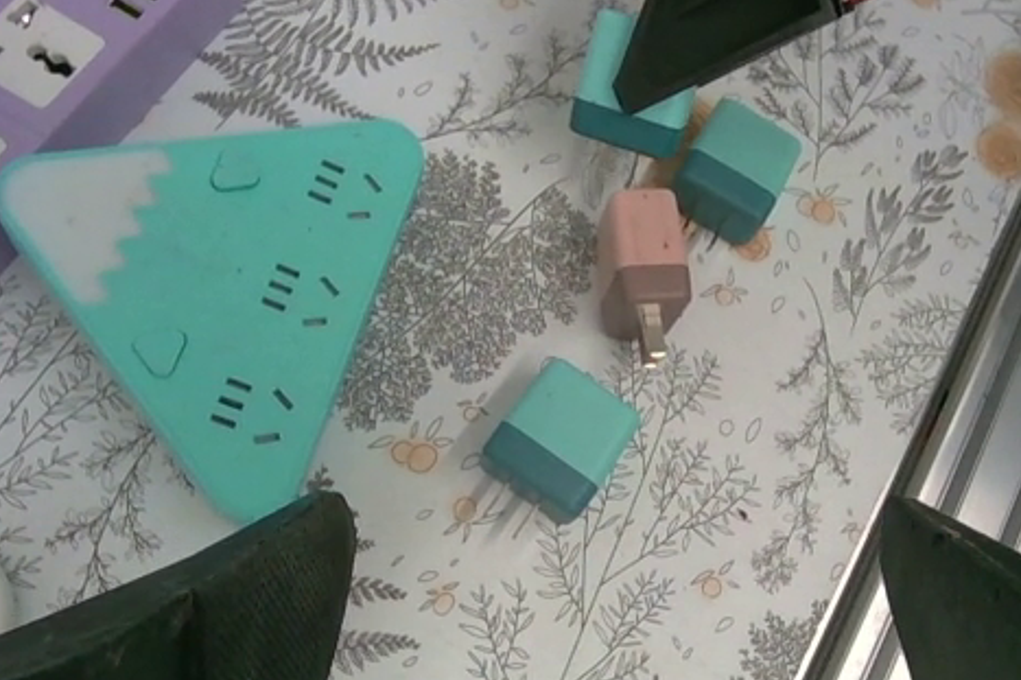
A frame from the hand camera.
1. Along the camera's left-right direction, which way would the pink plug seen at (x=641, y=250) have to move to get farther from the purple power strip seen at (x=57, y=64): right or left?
Right.
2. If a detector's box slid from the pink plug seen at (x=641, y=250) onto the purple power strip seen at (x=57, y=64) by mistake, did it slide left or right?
Left.
